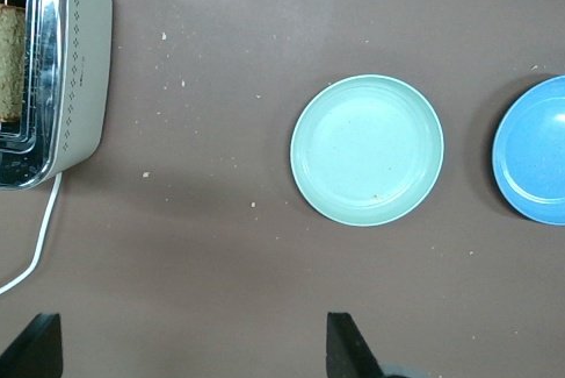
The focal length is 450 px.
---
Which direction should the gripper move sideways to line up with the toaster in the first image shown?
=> left
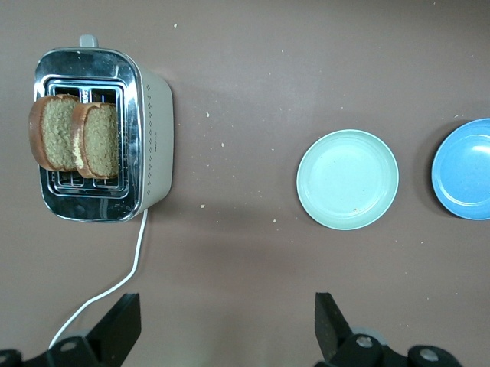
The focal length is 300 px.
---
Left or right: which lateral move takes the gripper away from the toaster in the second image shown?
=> right
